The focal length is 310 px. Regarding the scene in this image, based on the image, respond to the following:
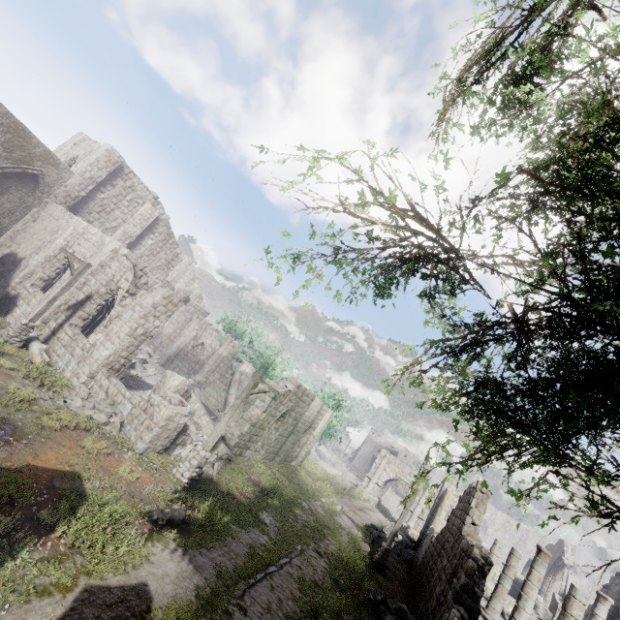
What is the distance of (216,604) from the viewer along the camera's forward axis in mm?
7254

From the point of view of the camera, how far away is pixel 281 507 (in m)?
15.5

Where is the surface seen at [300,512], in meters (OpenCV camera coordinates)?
(-0.49, 10.77, 16.45)

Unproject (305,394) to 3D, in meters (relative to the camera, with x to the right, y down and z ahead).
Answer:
(-0.32, 6.29, 23.02)

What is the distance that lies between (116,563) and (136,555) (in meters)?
0.66

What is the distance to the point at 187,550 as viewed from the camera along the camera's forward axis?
819 centimetres

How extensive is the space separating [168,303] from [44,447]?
26.2 feet

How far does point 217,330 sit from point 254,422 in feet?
50.0

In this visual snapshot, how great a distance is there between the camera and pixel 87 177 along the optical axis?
23219 millimetres

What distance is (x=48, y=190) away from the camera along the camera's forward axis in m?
21.8

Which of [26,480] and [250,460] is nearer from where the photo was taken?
[26,480]

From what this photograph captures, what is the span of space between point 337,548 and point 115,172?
98.4 ft

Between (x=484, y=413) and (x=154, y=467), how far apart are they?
1165cm

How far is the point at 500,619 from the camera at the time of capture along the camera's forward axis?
648 inches

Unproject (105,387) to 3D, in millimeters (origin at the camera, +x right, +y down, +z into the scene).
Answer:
(-8928, 3356, 13508)

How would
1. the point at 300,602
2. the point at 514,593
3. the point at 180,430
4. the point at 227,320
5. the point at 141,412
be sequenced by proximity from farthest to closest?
1. the point at 227,320
2. the point at 514,593
3. the point at 180,430
4. the point at 141,412
5. the point at 300,602

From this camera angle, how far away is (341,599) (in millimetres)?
11516

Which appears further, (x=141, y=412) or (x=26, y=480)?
(x=141, y=412)

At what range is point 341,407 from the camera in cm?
3488

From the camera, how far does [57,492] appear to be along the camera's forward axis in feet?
24.0

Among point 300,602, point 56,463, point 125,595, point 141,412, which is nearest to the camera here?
point 125,595

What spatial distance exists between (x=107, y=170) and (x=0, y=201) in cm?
693
